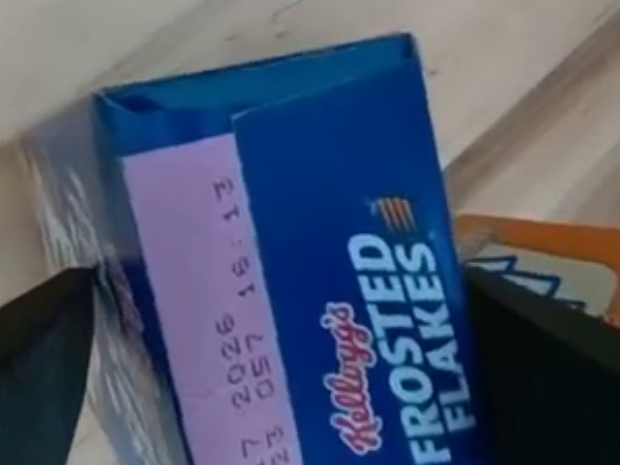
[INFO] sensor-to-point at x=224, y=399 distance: 7.7 cm.
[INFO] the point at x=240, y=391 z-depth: 7.7 cm.
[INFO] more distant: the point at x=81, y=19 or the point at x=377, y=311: The point at x=81, y=19.
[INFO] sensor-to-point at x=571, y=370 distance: 8.1 cm.
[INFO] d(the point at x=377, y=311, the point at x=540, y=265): 8.8 cm.
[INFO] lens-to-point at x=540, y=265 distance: 15.9 cm.
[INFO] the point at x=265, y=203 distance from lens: 7.5 cm.
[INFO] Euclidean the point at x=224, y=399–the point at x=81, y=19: 14.0 cm.
